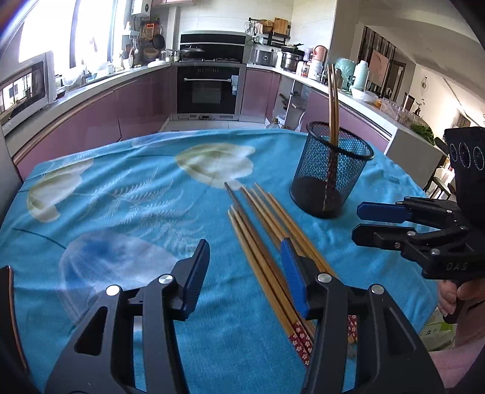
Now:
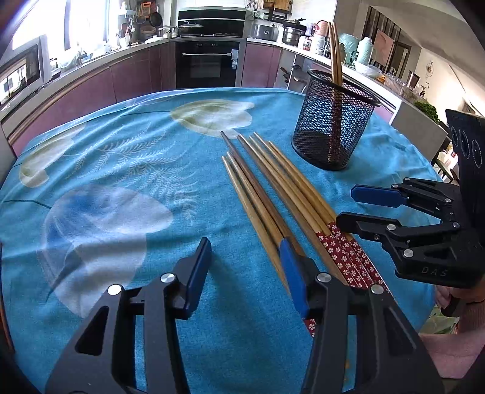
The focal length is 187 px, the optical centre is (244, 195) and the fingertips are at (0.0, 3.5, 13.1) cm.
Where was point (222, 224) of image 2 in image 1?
[228, 276]
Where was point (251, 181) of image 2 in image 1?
[253, 235]
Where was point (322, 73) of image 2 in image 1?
[319, 123]
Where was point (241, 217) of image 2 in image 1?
[245, 269]
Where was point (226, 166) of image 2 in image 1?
[231, 219]
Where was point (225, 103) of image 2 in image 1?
[228, 148]
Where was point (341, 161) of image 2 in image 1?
[335, 208]
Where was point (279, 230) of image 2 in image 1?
[278, 282]
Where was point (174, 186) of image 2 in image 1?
[185, 239]
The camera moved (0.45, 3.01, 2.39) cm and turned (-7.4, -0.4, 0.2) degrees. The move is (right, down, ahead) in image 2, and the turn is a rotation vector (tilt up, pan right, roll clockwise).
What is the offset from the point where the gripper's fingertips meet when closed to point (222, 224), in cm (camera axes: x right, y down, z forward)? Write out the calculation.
Match in image 1: (228, 276)
Lens distortion: too large to triangulate
Depth by eye ≈ 14.2 cm
Right of the camera = (x - centre x) × depth / focal length = (222 - 244) × 14.2 / 187 = -1.7 cm
Down from the camera = (y - centre y) × depth / focal length = (224 - 195) × 14.2 / 187 = 2.2 cm
Offset = (right, down, depth) - fingertips = (-1.7, 2.2, 14.2) - (0.0, 3.5, 13.1) = (-1.7, -1.3, 1.1) cm
Would closing now pinch that exact spot? maybe
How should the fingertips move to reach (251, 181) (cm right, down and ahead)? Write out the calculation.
Match in image 1: (253, 235)
Lens distortion: small
With the camera's turn undone = (253, 235) rotated by (7.4, 0.4, -0.2) degrees = (254, 210)
Disparity in y = 210 - 181 = 29 px
Pixels from centre = 210 - 195 = 15 px
Depth = (focal length × move down - pixels from centre × move ahead) / disparity = (187 × 3.01 - 15 × 2.39) / 29 = (562.87 - 35.85) / 29 = 527.02 / 29 = 18.2 cm
Right of the camera = (x - centre x) × depth / focal length = (251 - 244) × 18.2 / 187 = 0.7 cm
Down from the camera = (y - centre y) × depth / focal length = (181 - 195) × 18.2 / 187 = -1.4 cm
Offset = (right, down, depth) - fingertips = (0.7, -1.4, 18.2) - (0.0, 3.5, 13.1) = (0.7, -4.9, 5.1) cm
Would closing now pinch that exact spot? no
